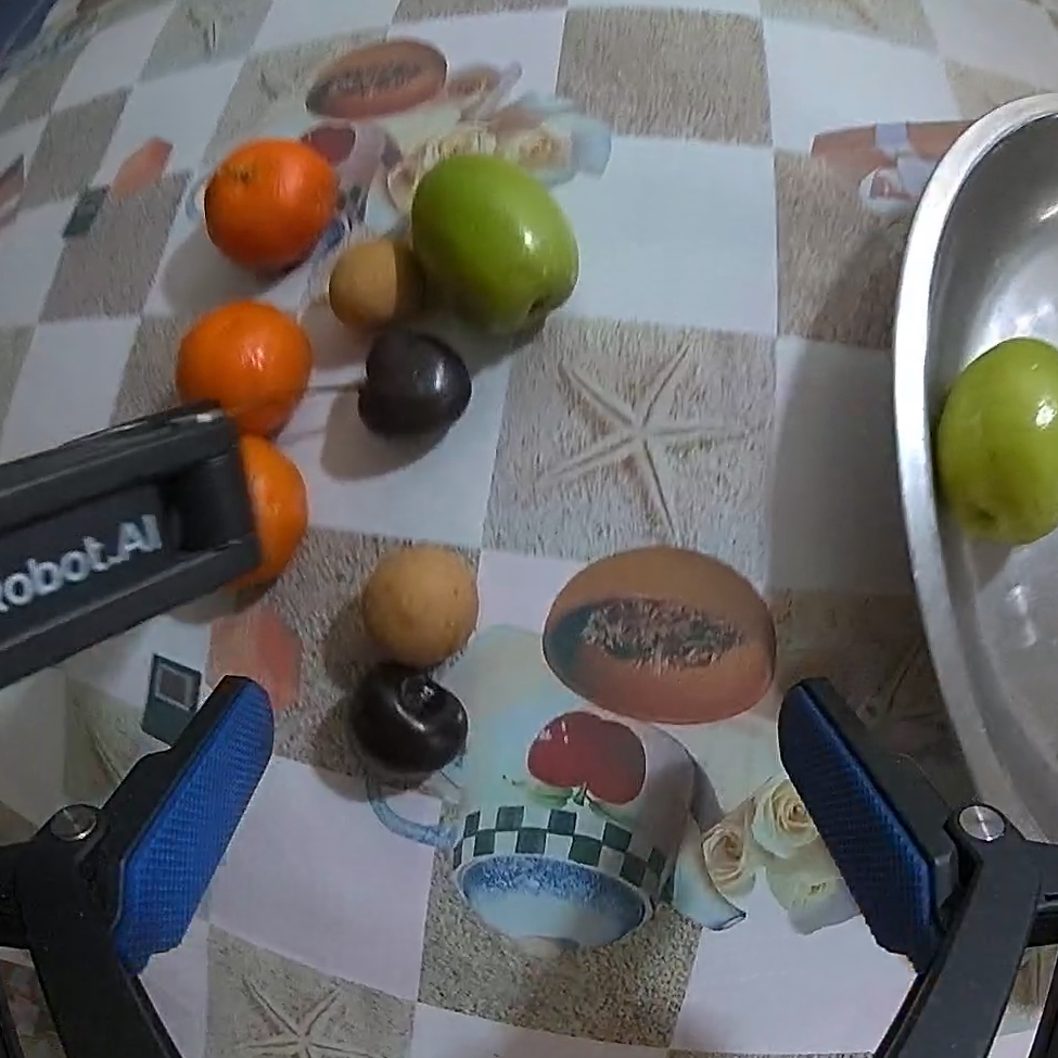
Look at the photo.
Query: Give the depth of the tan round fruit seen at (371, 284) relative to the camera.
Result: Depth: 6.0 inches.
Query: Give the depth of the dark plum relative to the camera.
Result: Depth: 5.8 inches.
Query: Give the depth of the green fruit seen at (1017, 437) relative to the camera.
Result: Depth: 4.2 inches.
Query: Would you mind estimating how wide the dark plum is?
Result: Approximately 1.0 inches.
